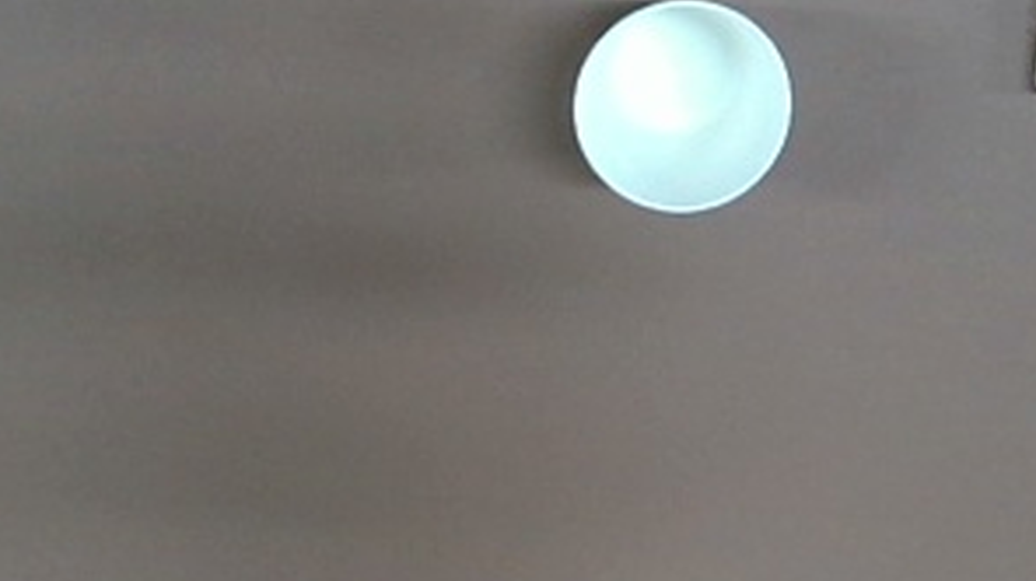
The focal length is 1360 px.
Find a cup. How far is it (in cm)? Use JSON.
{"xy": [684, 103], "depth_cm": 55.3}
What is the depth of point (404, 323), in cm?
59.0
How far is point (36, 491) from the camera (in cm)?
61.7
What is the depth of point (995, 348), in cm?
58.5
